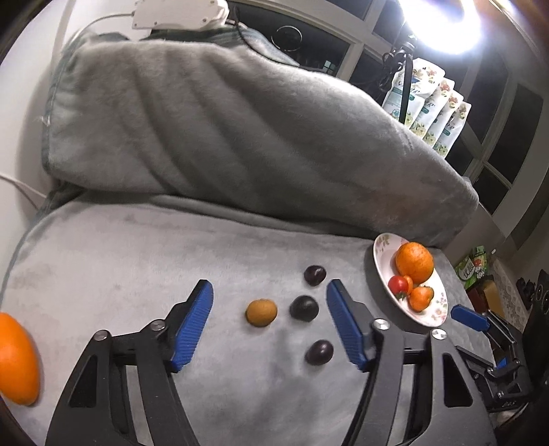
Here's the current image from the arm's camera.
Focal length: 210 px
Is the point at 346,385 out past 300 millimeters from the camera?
No.

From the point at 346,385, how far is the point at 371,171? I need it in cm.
24.3

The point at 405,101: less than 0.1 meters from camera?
No.

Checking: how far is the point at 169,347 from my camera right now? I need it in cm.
6.2

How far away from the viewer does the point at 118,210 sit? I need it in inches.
8.1

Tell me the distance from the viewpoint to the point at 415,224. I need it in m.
0.351

